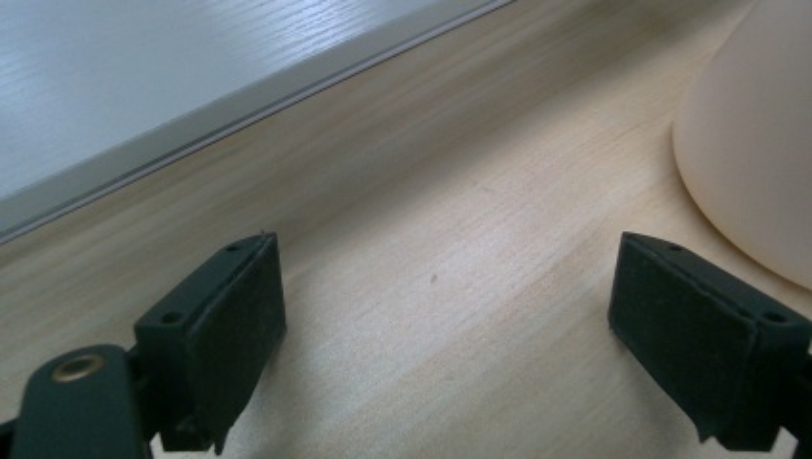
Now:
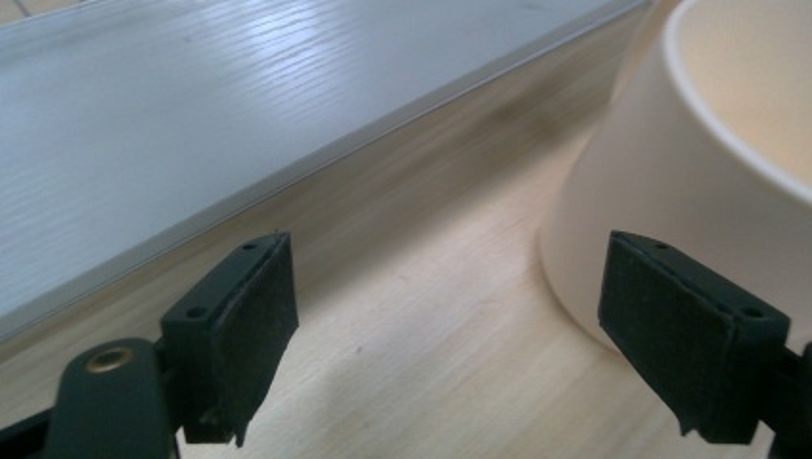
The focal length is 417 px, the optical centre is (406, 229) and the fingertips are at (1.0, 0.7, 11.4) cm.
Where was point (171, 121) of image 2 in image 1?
out of view
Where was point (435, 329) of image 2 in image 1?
[536, 255]
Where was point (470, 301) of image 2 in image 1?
[580, 221]
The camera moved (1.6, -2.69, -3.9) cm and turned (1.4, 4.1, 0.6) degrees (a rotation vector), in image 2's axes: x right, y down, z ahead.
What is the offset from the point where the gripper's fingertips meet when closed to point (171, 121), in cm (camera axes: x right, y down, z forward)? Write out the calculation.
In image 1: out of view, so can't triangulate
Depth by eye ~ 17.2 cm
Right of the camera = (x - centre x) * depth / focal length = (171 - 406) * 17.2 / 417 = -9.7 cm
Down from the camera = (y - centre y) * depth / focal length = (121 - 229) * 17.2 / 417 = -4.5 cm
From the fingertips = (right, down, depth) - fingertips = (-9.7, -4.5, 17.2) - (1.0, 0.7, 11.4) = (-10.7, -5.2, 5.8) cm
If I closed now, would that point be between the fingertips? no
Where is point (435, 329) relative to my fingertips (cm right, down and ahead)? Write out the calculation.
In image 1: (536, 255)
Lens distortion: small
Without the rotation = (536, 255) rotated by (-1.4, -4.1, -0.6) degrees = (504, 263)
Disparity in x = 504 - 435 = 69 px
Pixels from centre = 504 - 406 = 98 px
Depth = (focal length * move right - pixels from centre * move ahead) / disparity = (417 * 1.6 - 98 * (-3.9)) / 69 = (667.2 - (-382.2)) / 69 = 1049.4 / 69 = 15.2 cm
Right of the camera = (x - centre x) * depth / focal length = (435 - 406) * 15.2 / 417 = 1.1 cm
Down from the camera = (y - centre y) * depth / focal length = (329 - 229) * 15.2 / 417 = 3.6 cm
From the fingertips = (right, down, depth) - fingertips = (1.1, 3.6, 15.2) - (1.0, 0.7, 11.4) = (0.1, 2.9, 3.8) cm
If I closed now, would that point be between the fingertips? no
